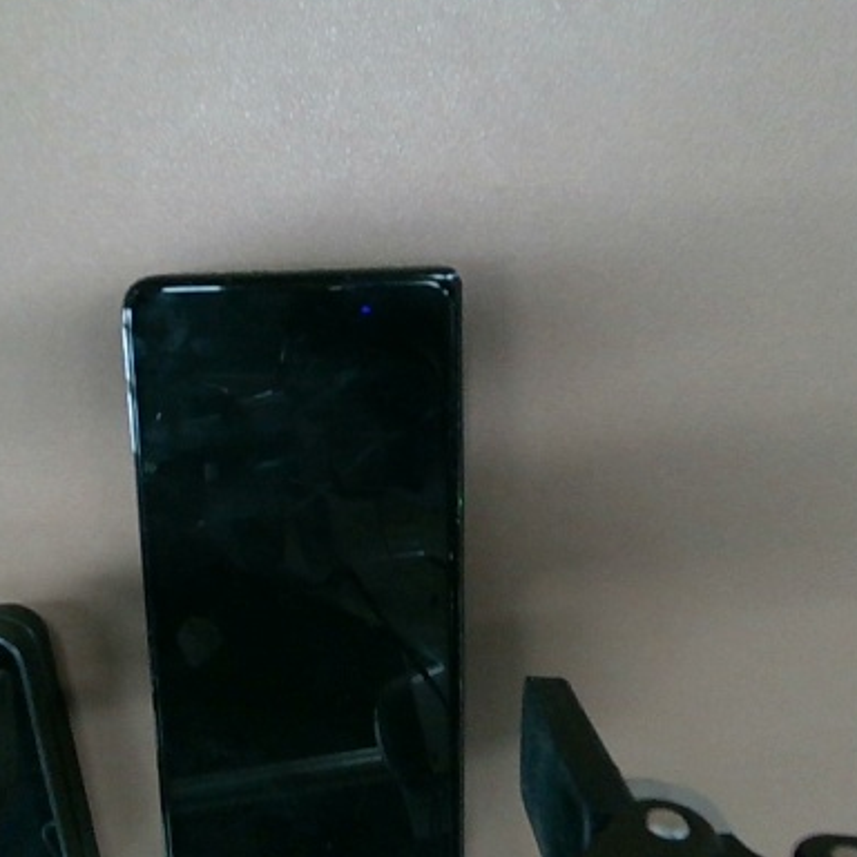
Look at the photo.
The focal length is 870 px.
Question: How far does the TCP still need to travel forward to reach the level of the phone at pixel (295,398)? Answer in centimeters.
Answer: 2.0

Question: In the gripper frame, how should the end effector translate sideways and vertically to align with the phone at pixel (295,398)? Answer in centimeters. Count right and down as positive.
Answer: (0.4, -5.5)

